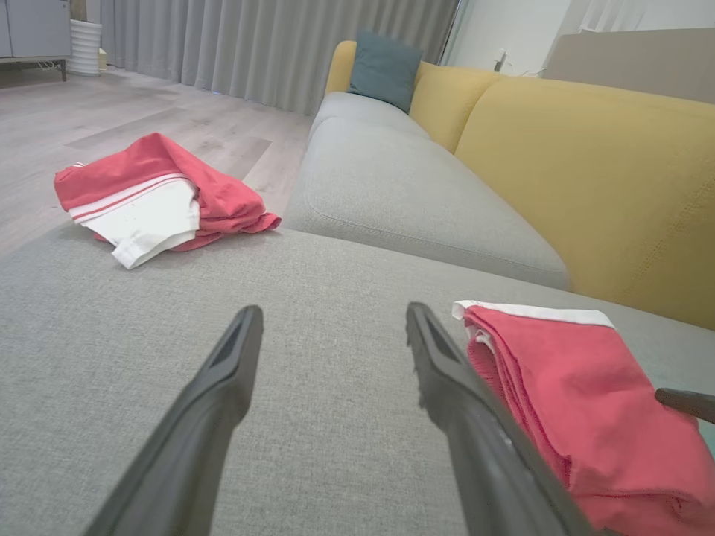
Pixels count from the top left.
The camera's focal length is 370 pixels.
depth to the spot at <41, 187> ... 42.4 inches
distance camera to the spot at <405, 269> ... 17.0 inches
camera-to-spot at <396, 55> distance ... 99.7 inches
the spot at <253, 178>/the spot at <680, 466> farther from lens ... the spot at <253, 178>
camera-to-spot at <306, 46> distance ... 128.3 inches
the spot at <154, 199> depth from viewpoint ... 13.4 inches
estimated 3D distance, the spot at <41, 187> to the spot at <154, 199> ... 43.8 inches
